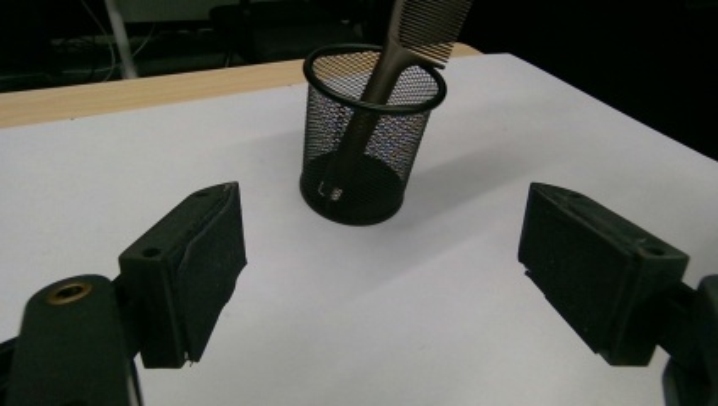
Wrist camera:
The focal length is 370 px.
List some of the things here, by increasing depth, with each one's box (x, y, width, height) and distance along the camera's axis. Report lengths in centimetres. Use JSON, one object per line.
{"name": "black comb", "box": [320, 0, 152, 201], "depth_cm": 24.4}
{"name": "black mesh pen holder", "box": [300, 44, 147, 181], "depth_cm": 25.7}

